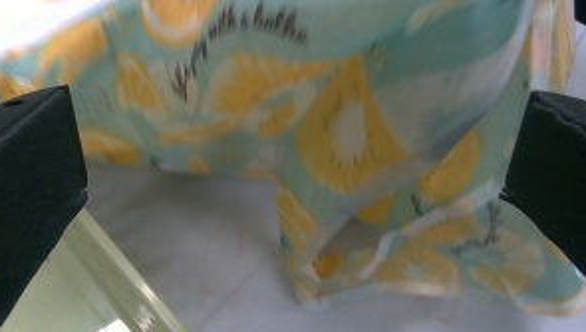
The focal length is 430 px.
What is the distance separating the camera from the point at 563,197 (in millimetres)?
77

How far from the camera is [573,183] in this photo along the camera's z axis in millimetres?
74

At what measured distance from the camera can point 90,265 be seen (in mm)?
244

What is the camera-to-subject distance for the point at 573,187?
0.244 ft

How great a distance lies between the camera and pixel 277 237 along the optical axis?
0.994 feet

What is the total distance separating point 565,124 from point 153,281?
247 mm

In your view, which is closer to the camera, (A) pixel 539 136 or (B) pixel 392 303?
(A) pixel 539 136

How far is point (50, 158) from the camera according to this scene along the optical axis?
0.073 metres

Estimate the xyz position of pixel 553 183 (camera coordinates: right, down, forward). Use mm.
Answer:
(45, 3, 78)

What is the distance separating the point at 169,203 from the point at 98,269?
0.076 meters

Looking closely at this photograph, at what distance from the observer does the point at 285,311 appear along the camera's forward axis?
0.278 m

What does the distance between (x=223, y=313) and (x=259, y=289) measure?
0.027 m

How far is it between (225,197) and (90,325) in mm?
117

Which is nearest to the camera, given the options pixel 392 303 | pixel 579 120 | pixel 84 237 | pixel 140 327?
pixel 579 120

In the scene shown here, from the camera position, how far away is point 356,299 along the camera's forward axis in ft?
0.959

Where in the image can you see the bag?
(342, 54)

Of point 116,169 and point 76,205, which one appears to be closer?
point 76,205

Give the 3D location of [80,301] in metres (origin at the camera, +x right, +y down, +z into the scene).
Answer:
(-0.125, 0.079, 0.250)
